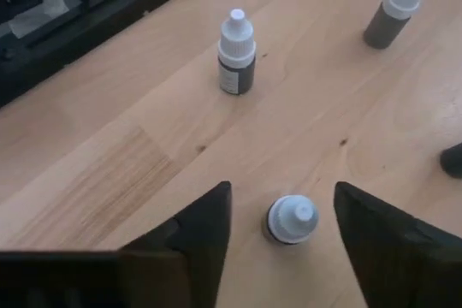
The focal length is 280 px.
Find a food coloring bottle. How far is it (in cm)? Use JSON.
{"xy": [291, 220], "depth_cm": 9.6}
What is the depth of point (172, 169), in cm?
14.2
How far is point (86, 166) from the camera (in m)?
0.139
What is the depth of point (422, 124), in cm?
16.1
